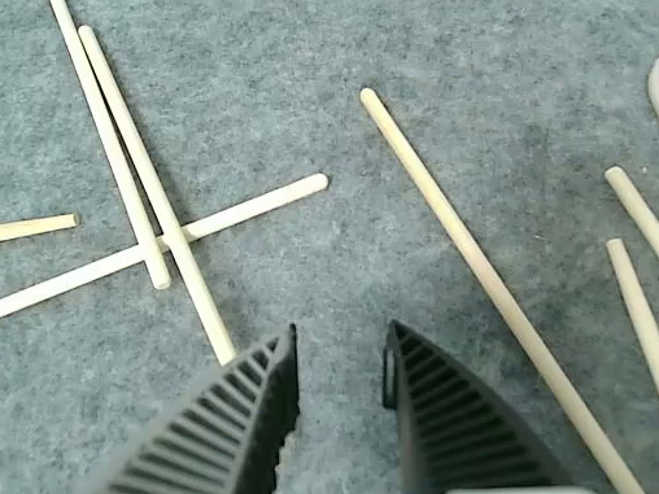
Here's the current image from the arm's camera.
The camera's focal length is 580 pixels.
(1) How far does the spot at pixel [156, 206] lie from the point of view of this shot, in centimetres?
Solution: 20 cm.
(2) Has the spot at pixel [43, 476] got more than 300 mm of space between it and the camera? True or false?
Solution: False.
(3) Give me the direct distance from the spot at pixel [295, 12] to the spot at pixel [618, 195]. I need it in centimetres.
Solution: 13 cm.
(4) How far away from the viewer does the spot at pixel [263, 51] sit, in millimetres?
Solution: 219 mm.
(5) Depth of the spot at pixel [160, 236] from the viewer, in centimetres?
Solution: 20 cm.
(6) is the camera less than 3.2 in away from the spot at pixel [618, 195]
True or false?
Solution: False.
